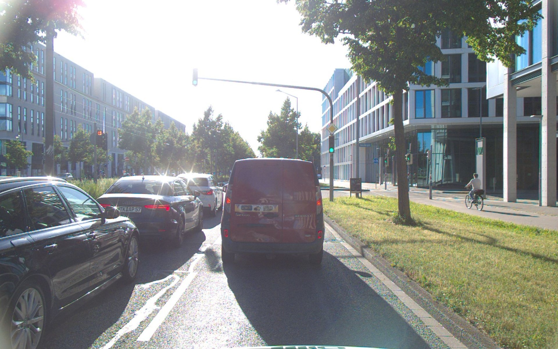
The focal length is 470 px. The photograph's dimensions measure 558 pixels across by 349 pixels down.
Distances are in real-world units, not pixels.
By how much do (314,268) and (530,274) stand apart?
10.5 feet

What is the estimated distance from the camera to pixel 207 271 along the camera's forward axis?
7226mm

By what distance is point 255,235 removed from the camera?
7782 millimetres

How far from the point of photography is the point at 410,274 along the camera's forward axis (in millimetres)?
6776

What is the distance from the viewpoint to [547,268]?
7376mm

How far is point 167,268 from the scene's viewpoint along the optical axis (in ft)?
24.7

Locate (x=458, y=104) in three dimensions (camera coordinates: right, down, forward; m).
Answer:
(18.39, -6.74, 49.23)

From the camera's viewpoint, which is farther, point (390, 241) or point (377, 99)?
point (377, 99)

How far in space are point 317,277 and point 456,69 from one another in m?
46.6

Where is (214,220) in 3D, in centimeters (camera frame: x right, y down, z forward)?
(-222, 149, 1511)

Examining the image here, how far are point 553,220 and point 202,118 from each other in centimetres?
5931

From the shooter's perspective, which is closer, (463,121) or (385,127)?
(463,121)

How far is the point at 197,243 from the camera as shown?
1019 centimetres

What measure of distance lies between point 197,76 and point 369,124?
166 ft

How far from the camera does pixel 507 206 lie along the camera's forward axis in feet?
79.1

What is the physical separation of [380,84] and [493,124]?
40.0m

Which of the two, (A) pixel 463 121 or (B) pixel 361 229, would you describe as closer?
(B) pixel 361 229

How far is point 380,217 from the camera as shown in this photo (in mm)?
15174

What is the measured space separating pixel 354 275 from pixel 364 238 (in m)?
3.08

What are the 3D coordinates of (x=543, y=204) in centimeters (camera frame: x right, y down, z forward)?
(1396, 165, 2518)

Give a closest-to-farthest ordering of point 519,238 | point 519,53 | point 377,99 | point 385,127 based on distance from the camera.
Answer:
point 519,238, point 519,53, point 385,127, point 377,99

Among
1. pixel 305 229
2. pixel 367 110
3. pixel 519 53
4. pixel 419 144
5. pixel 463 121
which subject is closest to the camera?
pixel 305 229

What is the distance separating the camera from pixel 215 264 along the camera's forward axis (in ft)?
25.8
